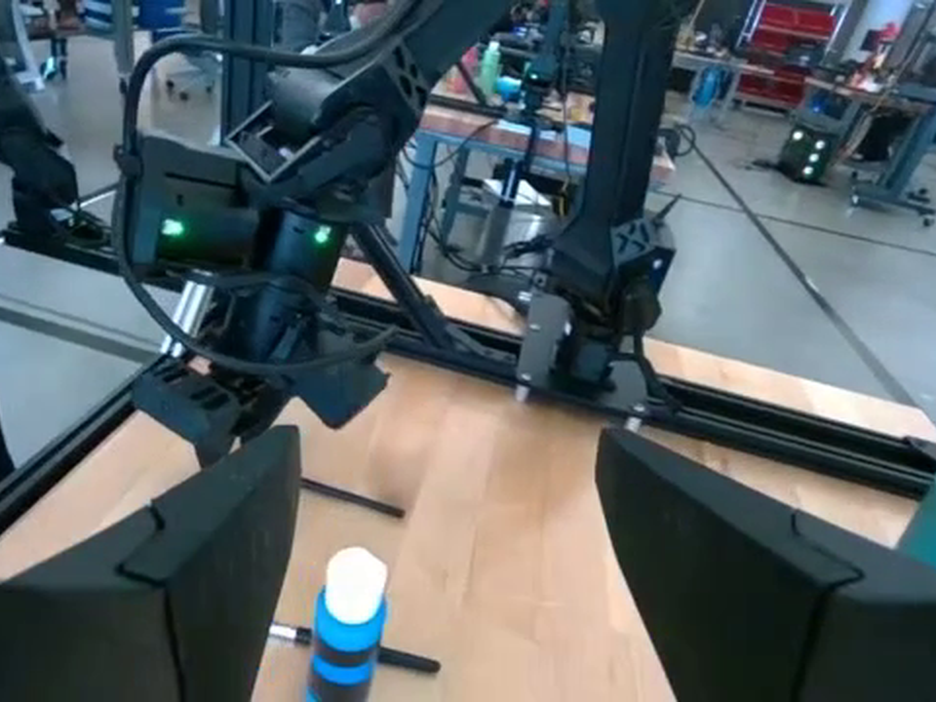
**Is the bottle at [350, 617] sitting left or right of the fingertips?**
Going by the photo, left.

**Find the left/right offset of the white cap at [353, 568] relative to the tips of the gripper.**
For the white cap at [353, 568]: 3.0 cm left.

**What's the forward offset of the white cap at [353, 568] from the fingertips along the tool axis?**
Around 13.7 cm to go.

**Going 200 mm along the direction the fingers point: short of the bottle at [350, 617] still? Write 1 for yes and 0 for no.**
0

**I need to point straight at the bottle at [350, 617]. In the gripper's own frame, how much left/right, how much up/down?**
It's 3.2 cm left and 15.9 cm down.

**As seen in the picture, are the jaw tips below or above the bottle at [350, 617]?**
The jaw tips appear above the bottle at [350, 617] in the picture.

